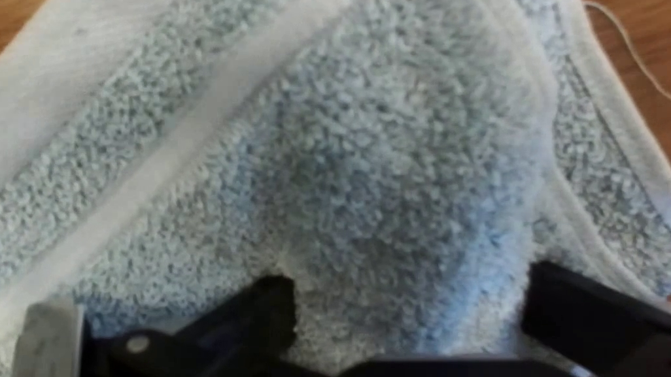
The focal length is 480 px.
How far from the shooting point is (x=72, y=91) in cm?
11.7

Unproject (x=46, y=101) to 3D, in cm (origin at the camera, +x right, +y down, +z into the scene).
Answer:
(-7.2, -2.2, 11.6)

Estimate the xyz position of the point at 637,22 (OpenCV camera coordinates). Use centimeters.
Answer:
(8.5, -4.7, 14.1)

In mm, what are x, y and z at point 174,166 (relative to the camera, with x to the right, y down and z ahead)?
(-42, -6, 123)

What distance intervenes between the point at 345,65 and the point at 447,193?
0.135 ft

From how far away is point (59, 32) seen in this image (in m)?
0.117

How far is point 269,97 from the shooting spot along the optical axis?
0.121 m

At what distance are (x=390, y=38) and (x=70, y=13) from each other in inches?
3.13

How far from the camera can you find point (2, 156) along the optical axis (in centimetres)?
11.7

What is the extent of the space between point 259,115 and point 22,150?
60 millimetres

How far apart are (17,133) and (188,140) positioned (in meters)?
0.042

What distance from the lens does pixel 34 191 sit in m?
0.119

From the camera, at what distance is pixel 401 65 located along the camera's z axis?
0.121 m

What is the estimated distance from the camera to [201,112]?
121 mm

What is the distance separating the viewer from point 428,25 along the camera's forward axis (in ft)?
0.394

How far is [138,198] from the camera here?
123 millimetres

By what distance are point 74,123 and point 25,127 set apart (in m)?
0.012

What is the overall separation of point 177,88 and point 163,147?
0.016 metres
